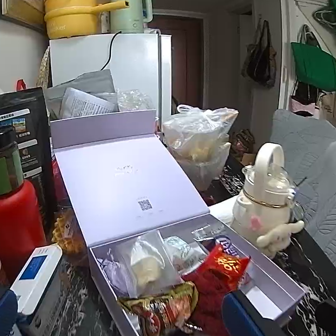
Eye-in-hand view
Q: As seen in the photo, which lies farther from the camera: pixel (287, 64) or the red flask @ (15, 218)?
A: It would be pixel (287, 64).
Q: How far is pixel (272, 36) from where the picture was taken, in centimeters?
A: Maybe 192.9 centimeters.
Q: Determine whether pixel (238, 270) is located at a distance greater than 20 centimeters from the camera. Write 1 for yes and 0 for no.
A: 1
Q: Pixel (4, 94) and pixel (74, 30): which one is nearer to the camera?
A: Pixel (4, 94) is nearer.
